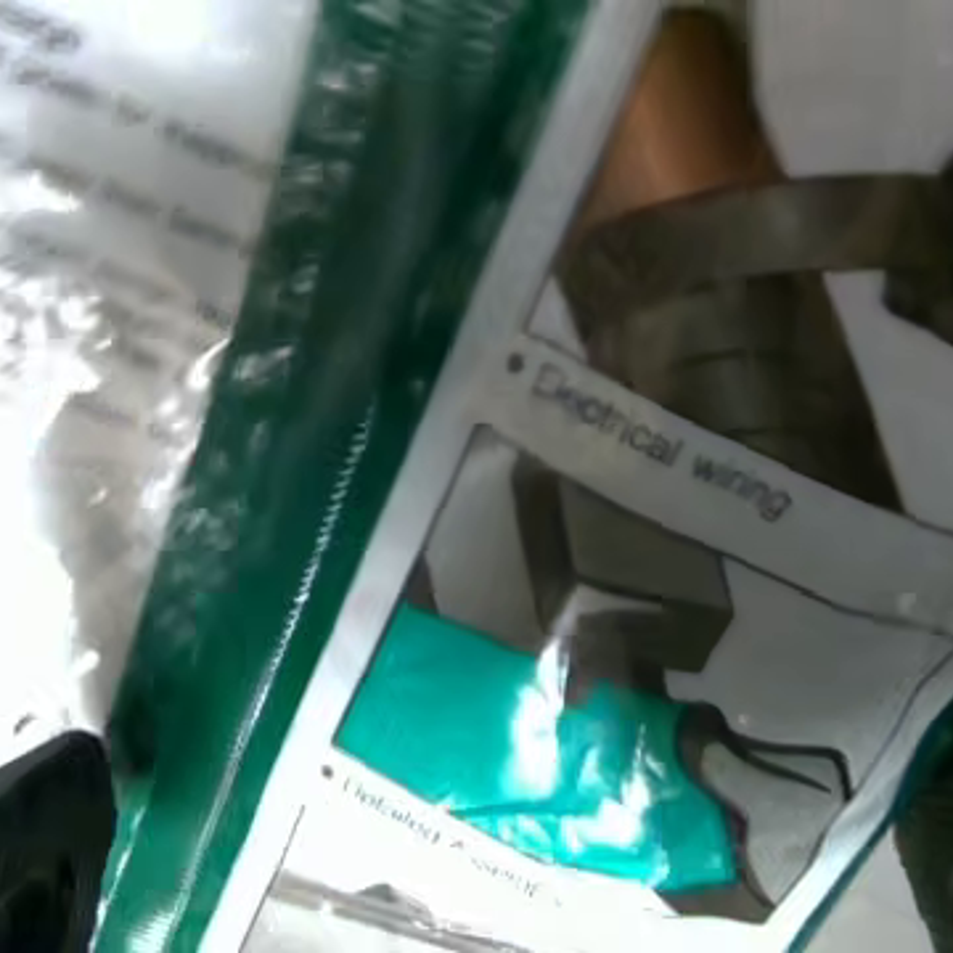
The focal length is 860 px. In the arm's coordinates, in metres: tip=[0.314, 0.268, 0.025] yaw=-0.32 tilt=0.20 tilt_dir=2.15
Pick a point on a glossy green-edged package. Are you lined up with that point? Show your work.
Glossy green-edged package: at (708, 530)
Going straight down, the gripper lands at: (489, 781)
Gap right in the picture ≈ 0.021 m
Gap up in the picture ≈ 0.033 m
Picture right, in the arm's axes = (cos(yaw), sin(yaw)) = (cos(-0.32), sin(-0.32)) = (0.949, -0.315)
Picture up, in the arm's axes = (-sin(yaw), cos(yaw)) = (0.315, 0.949)
Move = gap right × picture right + gap up × picture up = 0.021 × (0.949, -0.315) + 0.033 × (0.315, 0.949) = (0.030, 0.025) m
New position = tip + move = (0.314, 0.268) + (0.030, 0.025) = (0.344, 0.293) m
Distance to move = √(0.030² + 0.025²) = 0.039 m
Lined up (within 0.02 m)? 0.039 ≥ 0.02, so no
